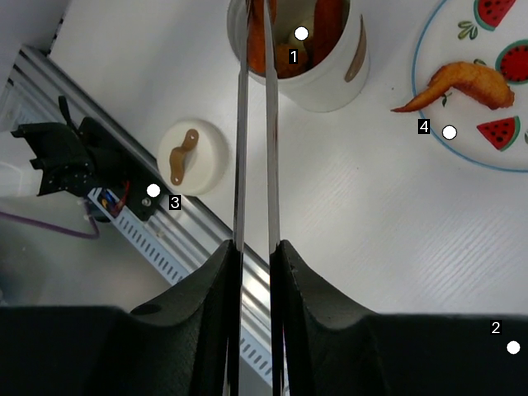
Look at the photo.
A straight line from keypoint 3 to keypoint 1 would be 30.2 centimetres long.
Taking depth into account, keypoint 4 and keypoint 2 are 36.0 centimetres apart.
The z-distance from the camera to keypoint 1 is 34.3 centimetres.
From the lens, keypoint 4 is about 33.7 centimetres away.
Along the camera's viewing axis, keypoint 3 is 49.0 centimetres out.
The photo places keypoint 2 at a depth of 3.2 centimetres.
